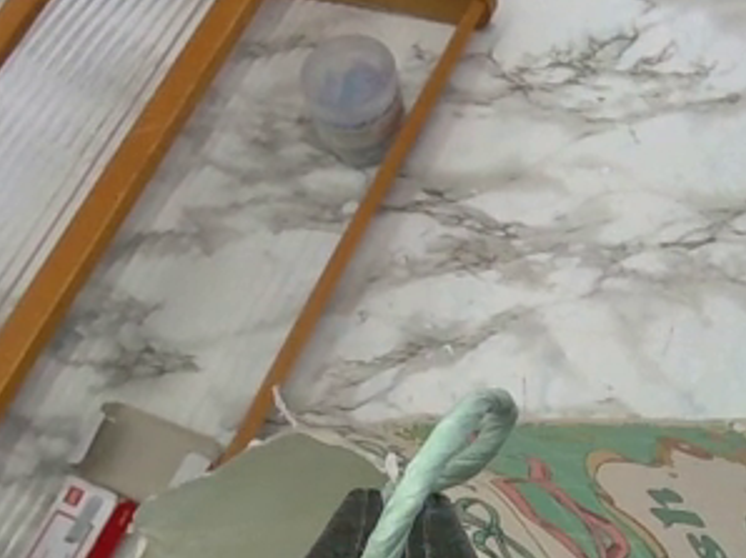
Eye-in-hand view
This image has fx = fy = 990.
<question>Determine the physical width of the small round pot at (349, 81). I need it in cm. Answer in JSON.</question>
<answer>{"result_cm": 6.0}</answer>
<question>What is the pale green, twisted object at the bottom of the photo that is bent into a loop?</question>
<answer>It appears to be a piece of twisted cord or rope.</answer>
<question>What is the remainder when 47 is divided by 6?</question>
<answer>The remainder is five.</answer>
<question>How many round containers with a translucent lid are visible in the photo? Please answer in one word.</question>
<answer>One</answer>
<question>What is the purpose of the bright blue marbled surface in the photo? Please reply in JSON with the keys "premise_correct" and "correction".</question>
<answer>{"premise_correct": false, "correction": "The marbled surface is white with grey veining, not bright blue."}</answer>
